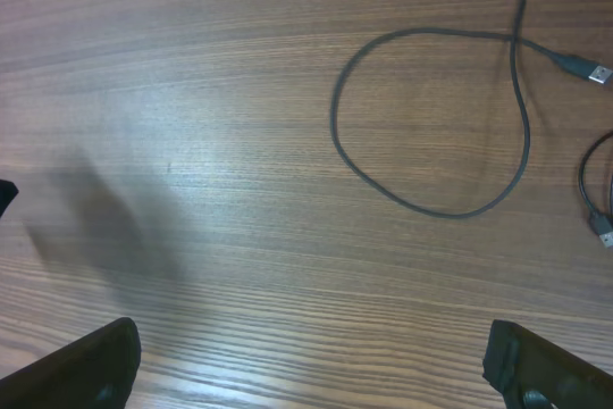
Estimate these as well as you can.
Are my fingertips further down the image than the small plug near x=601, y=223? yes
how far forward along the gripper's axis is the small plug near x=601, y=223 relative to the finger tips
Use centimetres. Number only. 22.0
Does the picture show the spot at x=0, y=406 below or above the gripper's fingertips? below
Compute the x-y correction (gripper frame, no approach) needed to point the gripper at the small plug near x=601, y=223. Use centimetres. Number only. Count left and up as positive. [-25.2, -8.0]
